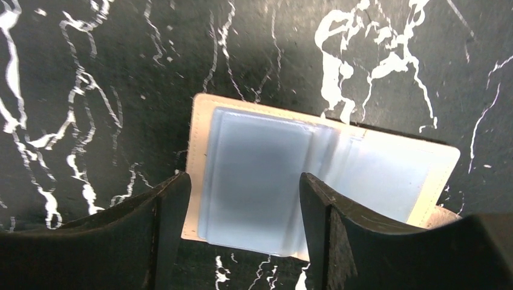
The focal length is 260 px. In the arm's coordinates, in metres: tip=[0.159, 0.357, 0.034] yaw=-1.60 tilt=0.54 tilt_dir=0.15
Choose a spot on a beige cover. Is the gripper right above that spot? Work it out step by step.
Beige cover: at (207, 102)
Spot straight below the gripper: (247, 164)
Offset right in the image ≈ -0.023 m
Offset up in the image ≈ 0.039 m
Image right, in the arm's axes = (cos(yaw), sin(yaw)) = (cos(-1.60), sin(-1.60)) = (-0.029, -1.000)
Image up, in the arm's axes = (-sin(yaw), cos(yaw)) = (1.000, -0.029)
Move = offset right × image right + offset up × image up = -0.023 × (-0.029, -1.000) + 0.039 × (1.000, -0.029) = (0.040, 0.022) m
New position = tip + move = (0.159, 0.357) + (0.040, 0.022) = (0.199, 0.379) m
Length of the move = √(0.040² + 0.022²) = 0.046 m
Lined up (within 0.02 m)? 0.046 ≥ 0.02, so no
